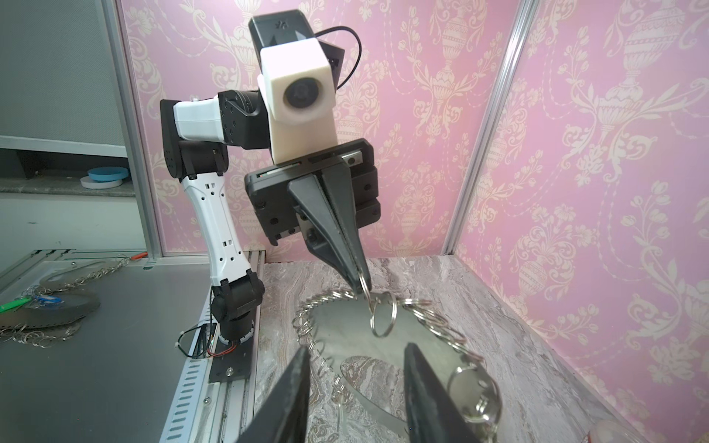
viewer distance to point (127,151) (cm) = 59.5
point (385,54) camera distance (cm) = 69.9
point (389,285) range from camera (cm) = 77.0
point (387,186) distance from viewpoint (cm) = 86.6
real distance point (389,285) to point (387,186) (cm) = 31.4
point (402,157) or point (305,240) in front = point (305,240)
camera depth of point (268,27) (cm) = 12.4
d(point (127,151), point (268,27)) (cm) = 69.3
